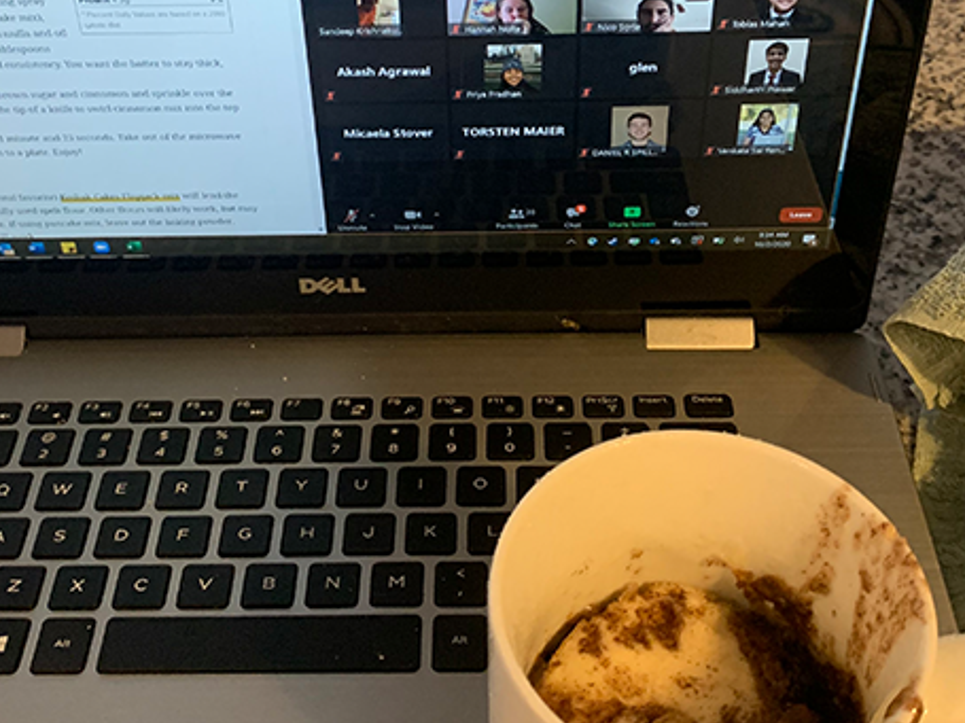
pixel (15, 327) minus the keyboard key seen at (264, 645) depth (inches) = 3.8
distance between the keyboard key seen at (264, 645) and pixel (656, 208) (inches) = 7.6
Euclidean distance pixel (15, 327) to pixel (414, 219) (inches) = 6.0
camera-to-pixel (414, 219) distance (inches) = 20.3
